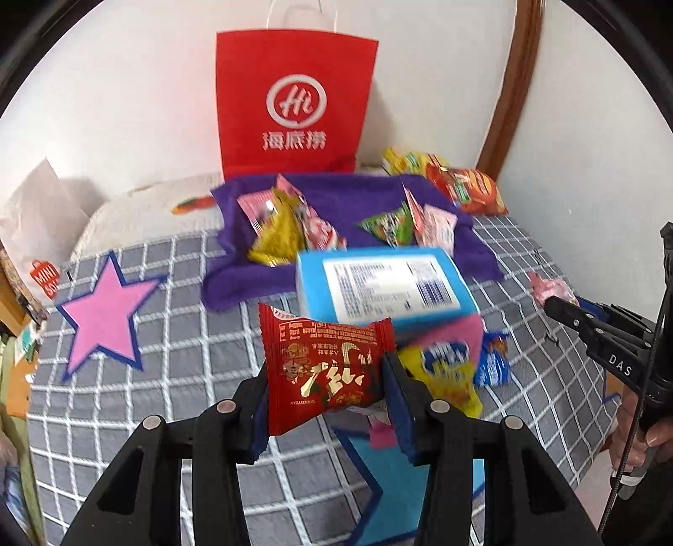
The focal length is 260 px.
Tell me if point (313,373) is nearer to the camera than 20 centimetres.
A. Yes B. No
A.

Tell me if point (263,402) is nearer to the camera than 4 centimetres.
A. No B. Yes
A.

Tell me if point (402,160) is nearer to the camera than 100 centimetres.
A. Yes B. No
A.

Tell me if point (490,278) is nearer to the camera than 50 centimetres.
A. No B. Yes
B.

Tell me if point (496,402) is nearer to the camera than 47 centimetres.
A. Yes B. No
A.

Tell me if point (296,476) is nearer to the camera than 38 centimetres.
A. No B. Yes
B.

